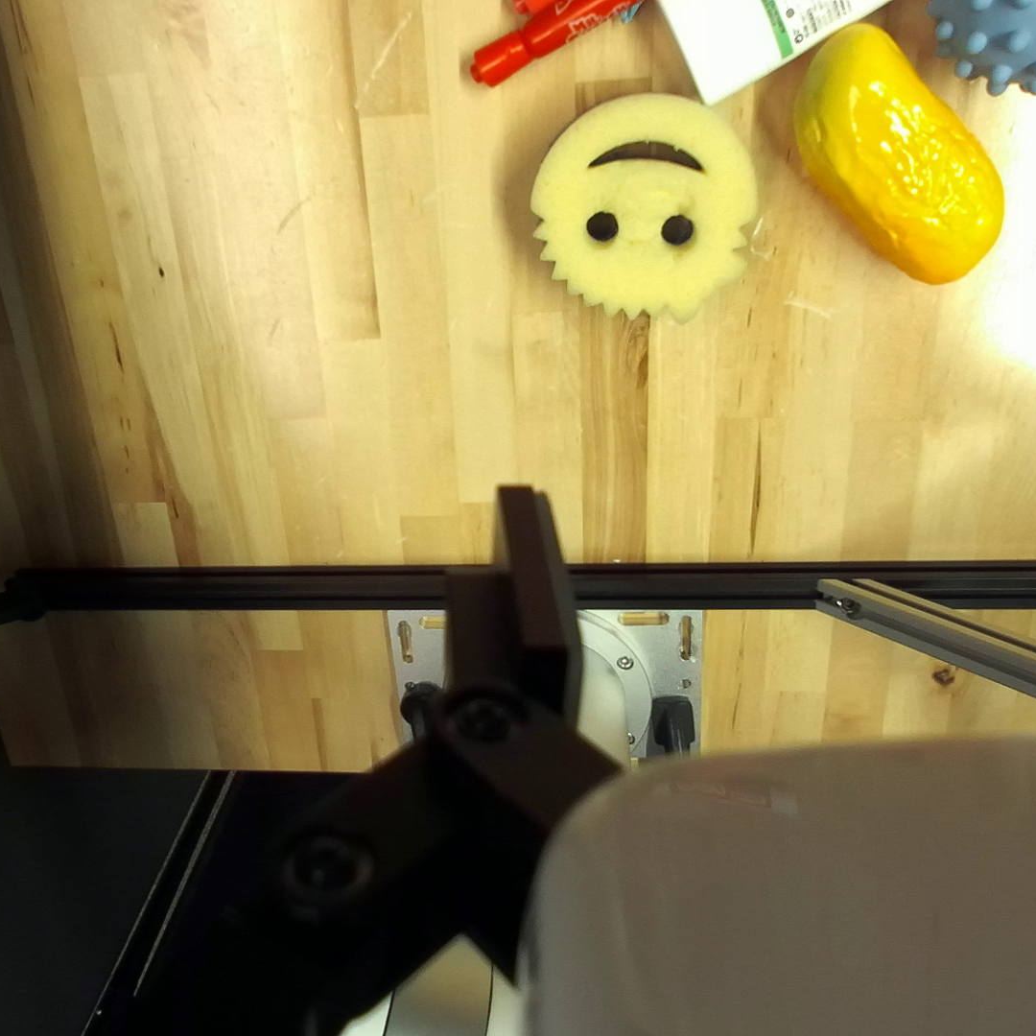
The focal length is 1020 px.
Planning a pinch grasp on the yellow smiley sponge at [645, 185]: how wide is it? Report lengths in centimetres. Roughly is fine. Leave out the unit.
10
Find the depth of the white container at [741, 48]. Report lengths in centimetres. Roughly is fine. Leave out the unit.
44
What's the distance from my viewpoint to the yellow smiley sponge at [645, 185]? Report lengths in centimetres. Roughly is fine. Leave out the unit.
47
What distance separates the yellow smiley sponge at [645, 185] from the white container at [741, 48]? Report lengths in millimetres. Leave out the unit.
67
